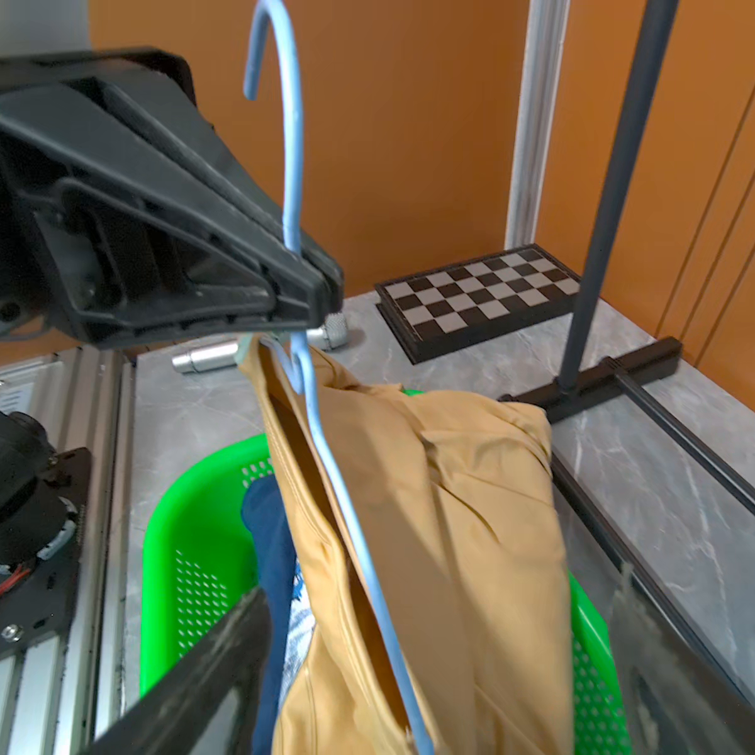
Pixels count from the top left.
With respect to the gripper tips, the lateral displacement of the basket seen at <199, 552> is 19.8 cm to the left.
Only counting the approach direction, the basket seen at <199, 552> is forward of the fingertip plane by 18.1 cm.
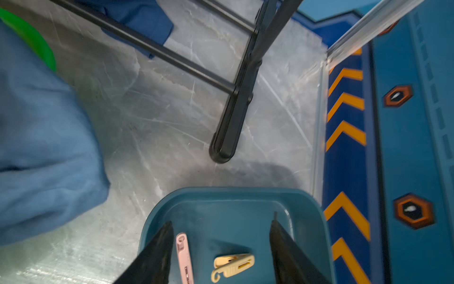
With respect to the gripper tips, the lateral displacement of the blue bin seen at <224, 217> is 0.2 cm to the right.
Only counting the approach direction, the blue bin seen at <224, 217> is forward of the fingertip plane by 11.0 cm.
